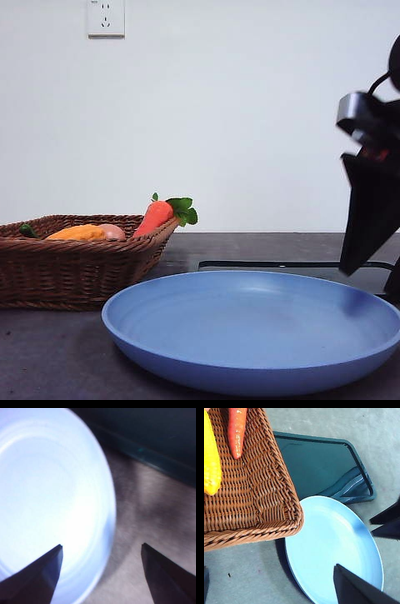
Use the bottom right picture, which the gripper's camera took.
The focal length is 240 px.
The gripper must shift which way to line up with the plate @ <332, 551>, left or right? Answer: For the plate @ <332, 551>, it's right.
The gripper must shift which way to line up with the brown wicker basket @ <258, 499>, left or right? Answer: For the brown wicker basket @ <258, 499>, it's left.
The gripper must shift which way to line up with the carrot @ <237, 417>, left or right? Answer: For the carrot @ <237, 417>, it's left.
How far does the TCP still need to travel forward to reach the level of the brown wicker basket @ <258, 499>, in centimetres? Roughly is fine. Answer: It's 24cm.
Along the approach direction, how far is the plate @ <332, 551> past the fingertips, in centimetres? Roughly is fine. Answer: Around 26cm forward.
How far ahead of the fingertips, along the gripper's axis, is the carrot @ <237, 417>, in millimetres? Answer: 296mm.
